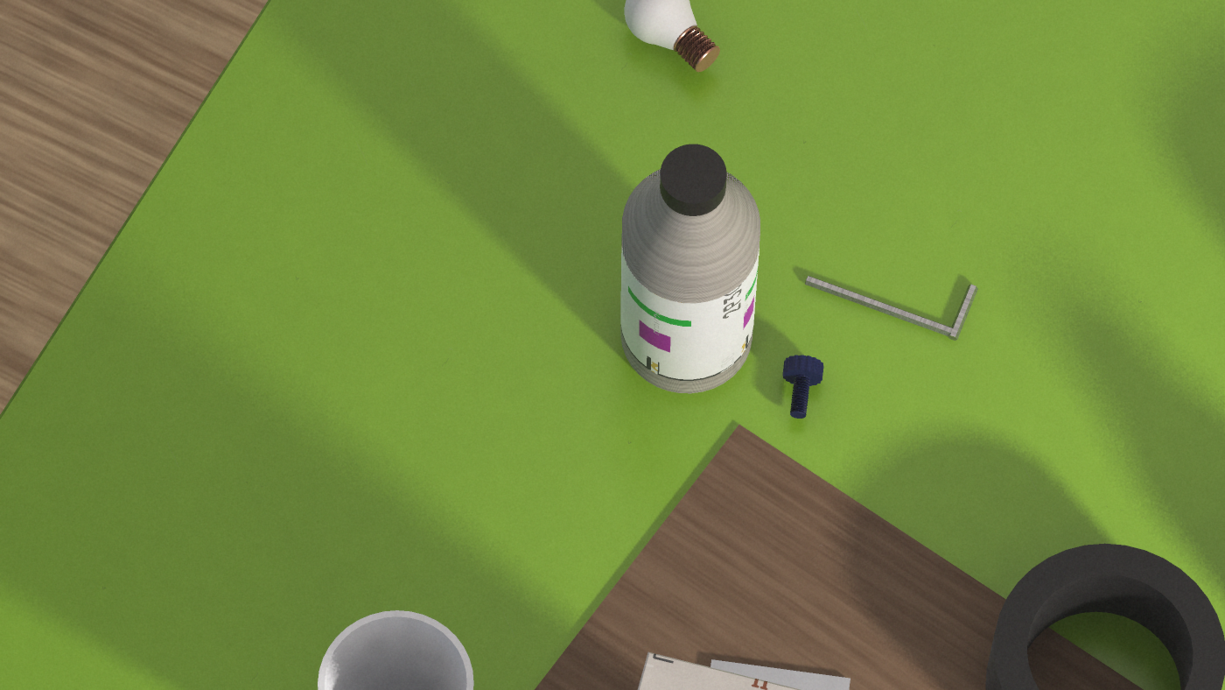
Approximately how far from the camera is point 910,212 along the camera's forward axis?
2.226 m

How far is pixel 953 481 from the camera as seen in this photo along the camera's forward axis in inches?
85.33

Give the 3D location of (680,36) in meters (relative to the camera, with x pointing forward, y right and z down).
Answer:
(2.239, 0.033, -0.152)

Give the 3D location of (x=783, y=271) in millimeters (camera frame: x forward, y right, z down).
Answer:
(2213, 83, -36)

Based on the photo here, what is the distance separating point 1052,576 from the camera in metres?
2.093

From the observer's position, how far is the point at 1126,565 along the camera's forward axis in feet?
6.876

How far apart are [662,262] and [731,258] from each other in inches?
1.23

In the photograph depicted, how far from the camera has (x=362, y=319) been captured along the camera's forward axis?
2202 millimetres

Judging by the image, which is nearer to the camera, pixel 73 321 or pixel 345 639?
pixel 345 639

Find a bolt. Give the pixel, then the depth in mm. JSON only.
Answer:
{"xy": [801, 380], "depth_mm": 2174}

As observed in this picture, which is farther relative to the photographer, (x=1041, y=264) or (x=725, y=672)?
(x=1041, y=264)

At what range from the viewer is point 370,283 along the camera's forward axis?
2.209 metres

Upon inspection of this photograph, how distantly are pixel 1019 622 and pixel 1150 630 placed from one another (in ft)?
0.270

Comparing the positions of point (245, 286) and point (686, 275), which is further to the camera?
point (245, 286)

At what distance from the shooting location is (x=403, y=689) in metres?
2.086

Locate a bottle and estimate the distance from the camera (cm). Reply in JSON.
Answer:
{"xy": [689, 272], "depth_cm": 207.2}

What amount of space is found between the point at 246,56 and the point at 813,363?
0.329 metres

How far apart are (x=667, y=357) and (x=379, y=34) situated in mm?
243

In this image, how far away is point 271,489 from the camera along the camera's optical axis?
2.164 m
